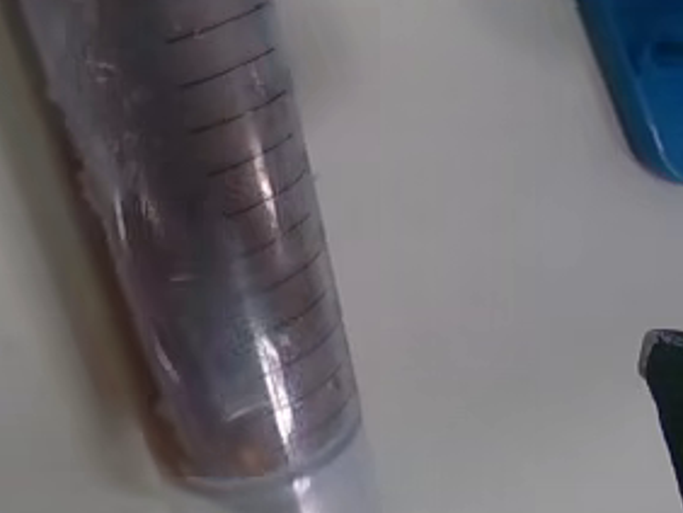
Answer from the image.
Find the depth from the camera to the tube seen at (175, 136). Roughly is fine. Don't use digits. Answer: Ten centimetres.
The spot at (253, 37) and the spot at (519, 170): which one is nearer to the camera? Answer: The spot at (253, 37).
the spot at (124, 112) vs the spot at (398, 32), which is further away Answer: The spot at (398, 32).
